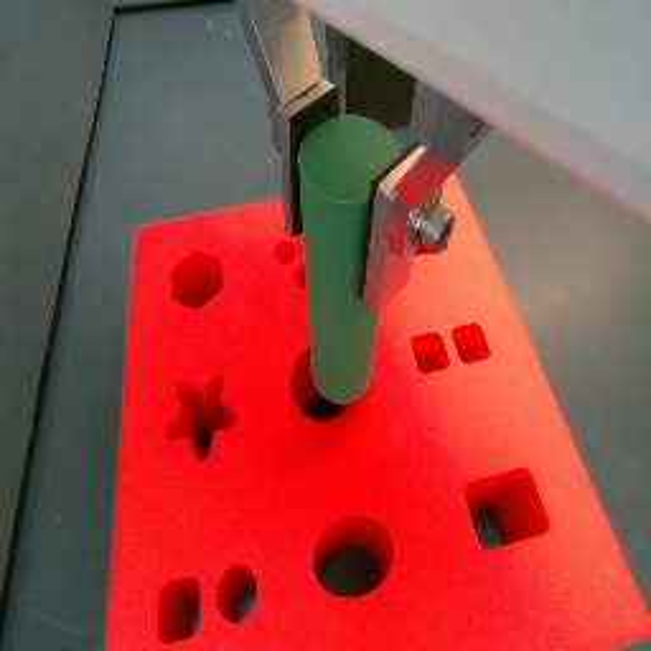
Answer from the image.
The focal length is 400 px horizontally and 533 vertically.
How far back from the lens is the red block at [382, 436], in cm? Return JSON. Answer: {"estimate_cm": 20}
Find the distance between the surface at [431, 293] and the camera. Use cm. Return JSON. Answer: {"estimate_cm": 24}
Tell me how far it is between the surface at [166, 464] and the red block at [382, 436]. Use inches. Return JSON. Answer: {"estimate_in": 4}
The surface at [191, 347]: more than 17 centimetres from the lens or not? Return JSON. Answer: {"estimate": true}
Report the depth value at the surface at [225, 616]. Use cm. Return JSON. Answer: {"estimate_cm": 18}
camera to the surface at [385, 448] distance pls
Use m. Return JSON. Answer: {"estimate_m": 0.20}
